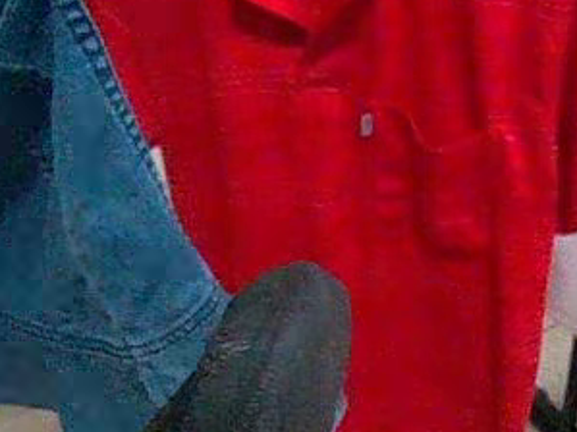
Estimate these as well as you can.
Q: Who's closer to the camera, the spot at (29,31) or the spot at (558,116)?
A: The spot at (29,31)
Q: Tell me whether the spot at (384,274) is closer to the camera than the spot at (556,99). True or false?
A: False
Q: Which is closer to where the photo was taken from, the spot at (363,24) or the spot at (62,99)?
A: The spot at (62,99)
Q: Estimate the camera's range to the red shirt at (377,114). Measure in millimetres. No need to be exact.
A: ~533 millimetres
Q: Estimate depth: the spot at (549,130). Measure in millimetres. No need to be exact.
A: ~488 millimetres
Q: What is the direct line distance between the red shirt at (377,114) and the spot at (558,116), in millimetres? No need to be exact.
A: ~122 millimetres
